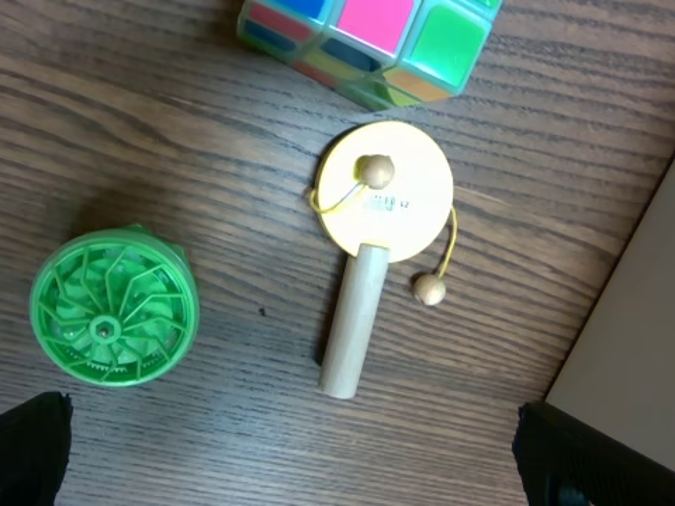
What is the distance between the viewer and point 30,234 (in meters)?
0.15

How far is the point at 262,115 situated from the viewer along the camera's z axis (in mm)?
156

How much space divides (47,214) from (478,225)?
0.16 metres

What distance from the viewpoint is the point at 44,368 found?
0.16 metres

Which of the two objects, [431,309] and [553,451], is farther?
[431,309]

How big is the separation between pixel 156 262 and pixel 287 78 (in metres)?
0.08

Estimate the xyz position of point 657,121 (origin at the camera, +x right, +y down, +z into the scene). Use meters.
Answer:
(0.128, -0.053, 0.194)

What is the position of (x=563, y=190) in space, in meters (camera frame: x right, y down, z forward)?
(0.090, -0.025, 0.192)

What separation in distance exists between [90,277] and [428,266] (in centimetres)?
12.3

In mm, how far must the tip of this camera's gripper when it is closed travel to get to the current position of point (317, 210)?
80

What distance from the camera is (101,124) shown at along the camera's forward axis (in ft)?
0.47

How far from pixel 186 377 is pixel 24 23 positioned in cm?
13.2

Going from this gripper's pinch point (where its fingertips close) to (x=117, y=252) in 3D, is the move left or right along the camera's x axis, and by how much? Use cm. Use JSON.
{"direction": "left", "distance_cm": 5.7}

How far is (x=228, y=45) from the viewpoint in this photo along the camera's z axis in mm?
148

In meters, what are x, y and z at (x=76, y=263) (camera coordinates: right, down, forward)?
(-0.079, 0.003, 0.132)

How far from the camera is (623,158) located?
19.5 cm

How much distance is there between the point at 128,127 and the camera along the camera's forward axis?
5.76 inches

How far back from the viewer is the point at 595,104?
186 mm

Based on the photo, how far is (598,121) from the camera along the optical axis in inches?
7.39

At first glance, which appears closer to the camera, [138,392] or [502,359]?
[138,392]

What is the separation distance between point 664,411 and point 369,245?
0.12 m

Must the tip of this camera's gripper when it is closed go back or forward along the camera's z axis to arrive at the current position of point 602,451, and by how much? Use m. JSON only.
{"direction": "back", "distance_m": 0.020}

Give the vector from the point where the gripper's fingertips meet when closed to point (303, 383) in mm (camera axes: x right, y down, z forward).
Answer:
(-5, 19, 90)

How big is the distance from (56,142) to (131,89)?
3.0 centimetres

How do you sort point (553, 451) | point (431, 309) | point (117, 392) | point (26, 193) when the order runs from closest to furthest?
point (553, 451)
point (26, 193)
point (117, 392)
point (431, 309)

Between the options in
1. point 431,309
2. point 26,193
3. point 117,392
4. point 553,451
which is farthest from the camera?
point 431,309
